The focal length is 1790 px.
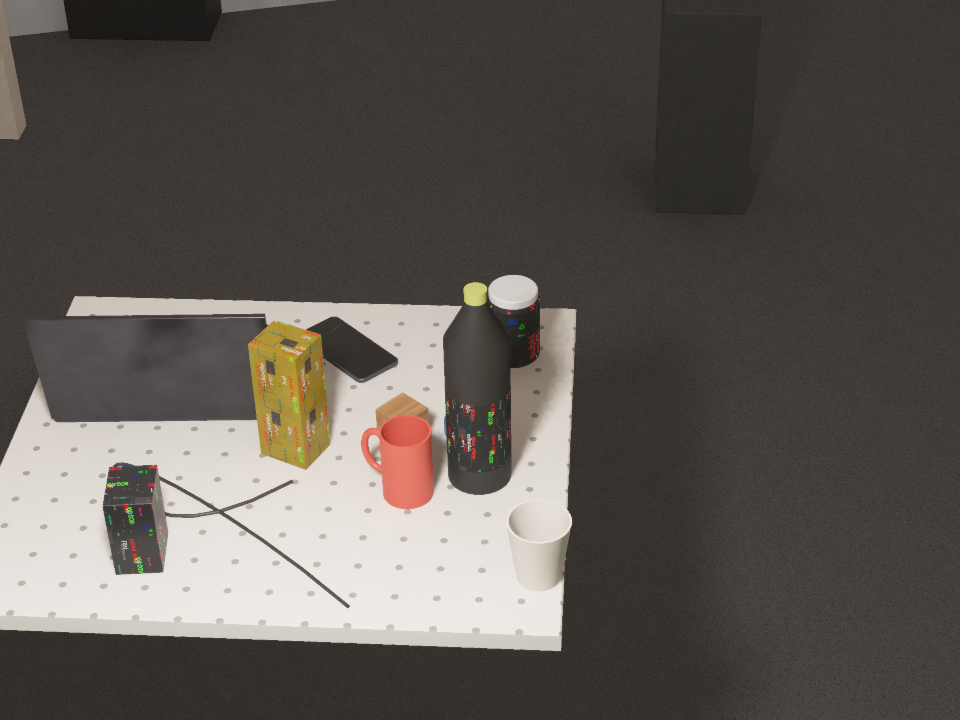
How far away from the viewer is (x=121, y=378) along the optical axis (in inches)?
98.79

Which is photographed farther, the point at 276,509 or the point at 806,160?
the point at 806,160

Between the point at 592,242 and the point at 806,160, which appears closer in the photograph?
the point at 592,242

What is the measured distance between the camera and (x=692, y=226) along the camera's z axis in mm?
4553

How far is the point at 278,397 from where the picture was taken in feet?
7.963

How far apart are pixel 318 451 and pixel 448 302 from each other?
1829 millimetres

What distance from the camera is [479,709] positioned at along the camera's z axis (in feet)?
10.721

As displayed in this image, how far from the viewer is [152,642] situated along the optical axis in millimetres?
3418

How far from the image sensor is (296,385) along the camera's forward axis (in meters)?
2.395

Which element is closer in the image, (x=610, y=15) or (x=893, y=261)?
(x=893, y=261)

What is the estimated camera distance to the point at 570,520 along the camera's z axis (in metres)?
2.251

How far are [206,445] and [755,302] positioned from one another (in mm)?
2055

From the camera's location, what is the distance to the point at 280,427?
8.071 feet

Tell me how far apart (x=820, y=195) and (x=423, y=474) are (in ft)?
8.318

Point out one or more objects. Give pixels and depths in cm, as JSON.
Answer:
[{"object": "phone", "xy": [352, 350], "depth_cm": 269.2}]

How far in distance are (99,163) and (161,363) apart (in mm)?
2504

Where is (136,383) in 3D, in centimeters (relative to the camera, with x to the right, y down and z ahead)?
(-48.4, 3.3, 251.7)

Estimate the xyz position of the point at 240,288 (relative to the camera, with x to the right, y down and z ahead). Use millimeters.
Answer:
(-586, -175, 4368)
